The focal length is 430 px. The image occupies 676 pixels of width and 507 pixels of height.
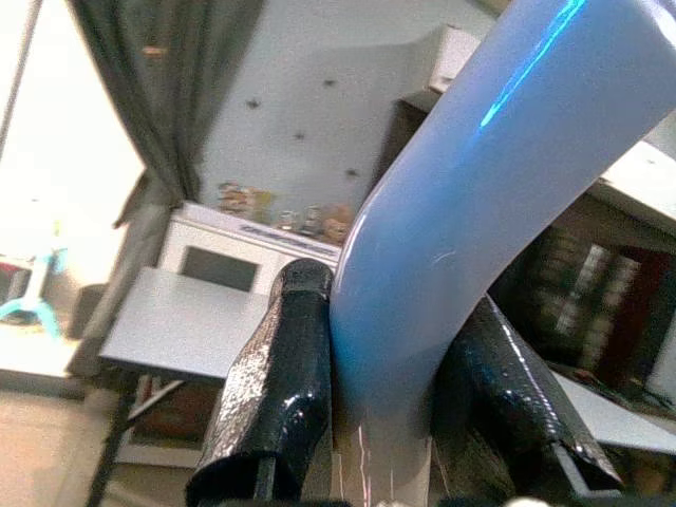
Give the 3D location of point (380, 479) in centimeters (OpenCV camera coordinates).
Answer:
(0.8, 4.0, 7.5)

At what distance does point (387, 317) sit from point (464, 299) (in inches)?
0.45

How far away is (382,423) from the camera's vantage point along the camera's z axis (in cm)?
7.2

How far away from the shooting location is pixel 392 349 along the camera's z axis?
0.07 meters

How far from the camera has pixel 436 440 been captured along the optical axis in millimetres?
69

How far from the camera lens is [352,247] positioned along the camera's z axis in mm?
70

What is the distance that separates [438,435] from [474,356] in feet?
0.05

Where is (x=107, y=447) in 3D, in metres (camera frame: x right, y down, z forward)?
(-0.404, 0.344, 0.748)

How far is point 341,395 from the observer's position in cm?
7.0

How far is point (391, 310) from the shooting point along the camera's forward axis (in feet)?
0.20

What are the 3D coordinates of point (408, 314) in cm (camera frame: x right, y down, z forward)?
(1.0, 0.9, 6.2)

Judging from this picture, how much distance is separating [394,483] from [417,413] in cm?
1.5

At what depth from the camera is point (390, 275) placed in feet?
0.20

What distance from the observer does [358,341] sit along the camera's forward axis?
6.6cm

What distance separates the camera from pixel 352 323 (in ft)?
0.21

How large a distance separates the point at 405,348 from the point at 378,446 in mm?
22
